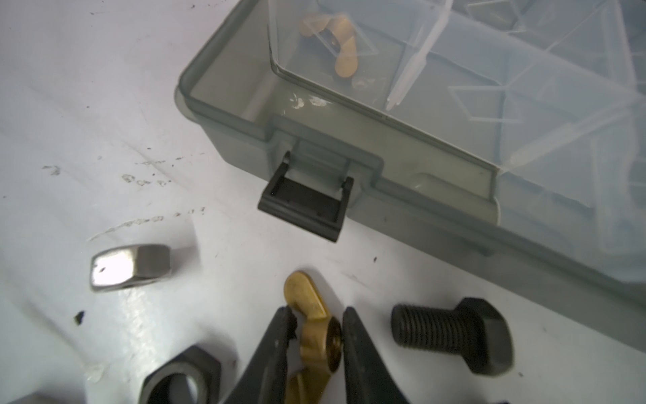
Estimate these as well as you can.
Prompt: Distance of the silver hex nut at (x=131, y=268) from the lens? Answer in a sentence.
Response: The camera's distance to the silver hex nut at (x=131, y=268) comes out to 7.9cm.

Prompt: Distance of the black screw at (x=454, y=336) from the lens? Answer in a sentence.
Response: The camera's distance to the black screw at (x=454, y=336) comes out to 9.0cm.

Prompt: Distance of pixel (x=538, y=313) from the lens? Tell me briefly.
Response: The camera's distance to pixel (x=538, y=313) comes out to 11.3cm.

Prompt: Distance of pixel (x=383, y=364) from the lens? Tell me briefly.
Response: The camera's distance to pixel (x=383, y=364) comes out to 6.5cm.

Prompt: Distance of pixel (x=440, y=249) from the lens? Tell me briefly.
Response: The camera's distance to pixel (x=440, y=249) comes out to 10.0cm.

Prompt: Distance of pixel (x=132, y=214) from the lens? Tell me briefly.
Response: The camera's distance to pixel (x=132, y=214) comes out to 10.6cm.

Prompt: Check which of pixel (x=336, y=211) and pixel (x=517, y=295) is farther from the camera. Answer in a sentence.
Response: Between pixel (x=336, y=211) and pixel (x=517, y=295), the greater distance from the camera belongs to pixel (x=517, y=295).

